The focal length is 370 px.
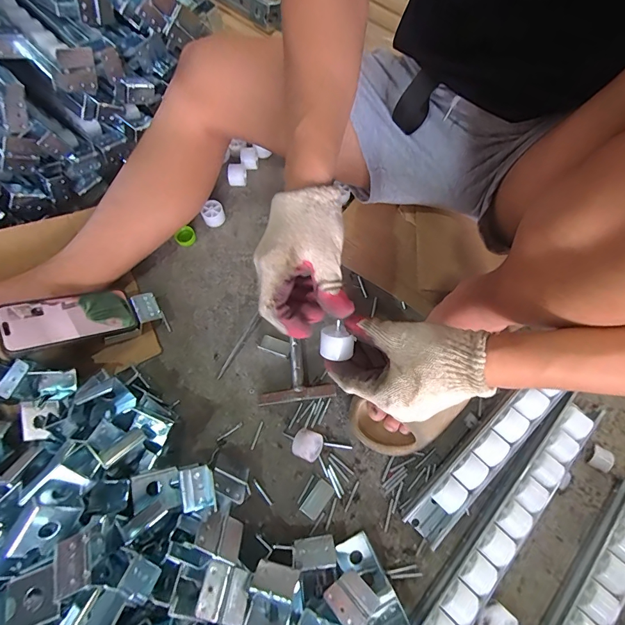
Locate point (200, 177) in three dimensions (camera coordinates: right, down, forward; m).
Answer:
(-0.163, -0.196, 0.532)

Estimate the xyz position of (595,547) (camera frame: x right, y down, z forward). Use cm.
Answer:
(33.3, 27.7, 43.2)

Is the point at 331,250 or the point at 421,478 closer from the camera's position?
the point at 331,250

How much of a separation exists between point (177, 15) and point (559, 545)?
2.911 feet

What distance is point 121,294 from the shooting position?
1.731 ft

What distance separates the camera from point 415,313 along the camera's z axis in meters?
0.55

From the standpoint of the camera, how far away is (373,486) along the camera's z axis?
468mm

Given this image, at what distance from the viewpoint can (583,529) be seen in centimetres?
45.1

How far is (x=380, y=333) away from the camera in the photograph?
338 mm

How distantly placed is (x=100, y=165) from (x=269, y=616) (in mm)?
651

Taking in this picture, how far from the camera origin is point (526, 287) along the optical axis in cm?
30.0

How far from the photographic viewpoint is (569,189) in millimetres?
239

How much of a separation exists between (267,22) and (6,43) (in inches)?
17.21

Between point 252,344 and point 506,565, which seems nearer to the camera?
point 506,565

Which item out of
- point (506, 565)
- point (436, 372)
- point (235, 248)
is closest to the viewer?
point (436, 372)

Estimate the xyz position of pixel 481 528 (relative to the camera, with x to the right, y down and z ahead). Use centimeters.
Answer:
(19.9, 25.3, 43.0)

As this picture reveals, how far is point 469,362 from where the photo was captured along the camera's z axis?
0.959 feet

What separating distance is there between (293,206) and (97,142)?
431 millimetres

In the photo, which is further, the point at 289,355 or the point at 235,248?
the point at 235,248

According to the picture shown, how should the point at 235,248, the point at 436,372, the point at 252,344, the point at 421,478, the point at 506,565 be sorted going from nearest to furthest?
the point at 436,372, the point at 506,565, the point at 421,478, the point at 252,344, the point at 235,248

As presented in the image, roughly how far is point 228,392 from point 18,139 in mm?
445

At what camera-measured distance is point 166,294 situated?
556 millimetres

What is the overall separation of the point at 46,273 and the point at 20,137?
0.19 meters
